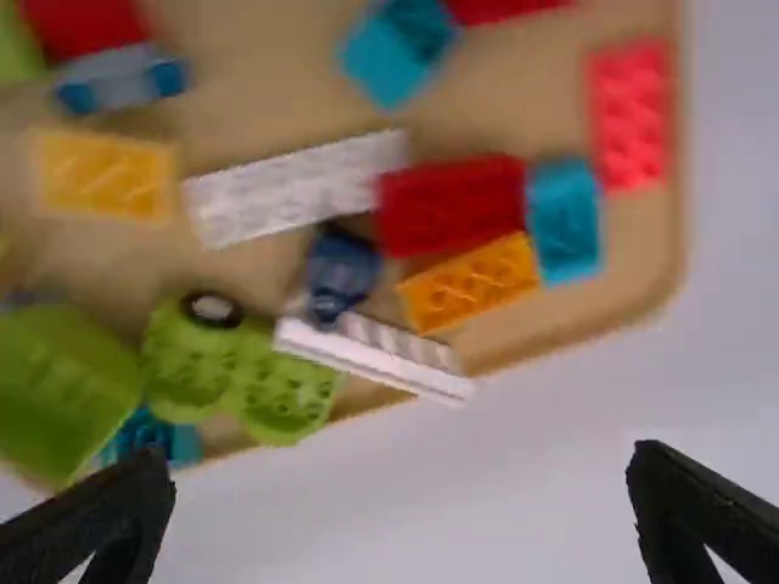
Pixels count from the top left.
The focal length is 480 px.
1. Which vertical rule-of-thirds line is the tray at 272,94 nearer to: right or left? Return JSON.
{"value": "left"}
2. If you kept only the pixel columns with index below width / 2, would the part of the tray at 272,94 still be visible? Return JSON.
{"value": "yes"}
